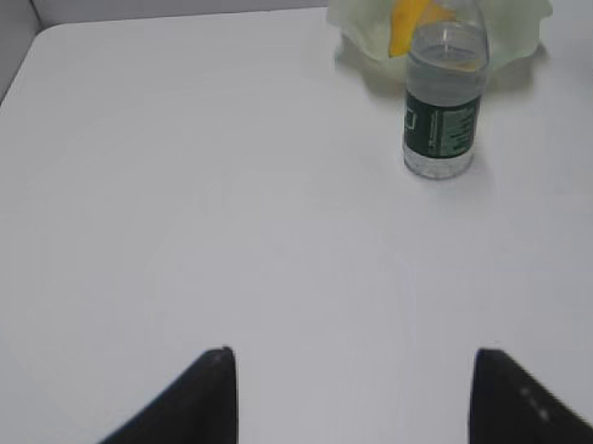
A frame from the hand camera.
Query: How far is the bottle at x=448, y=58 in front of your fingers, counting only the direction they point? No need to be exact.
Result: Something like 0.33 m.
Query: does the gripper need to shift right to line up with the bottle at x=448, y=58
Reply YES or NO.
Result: YES
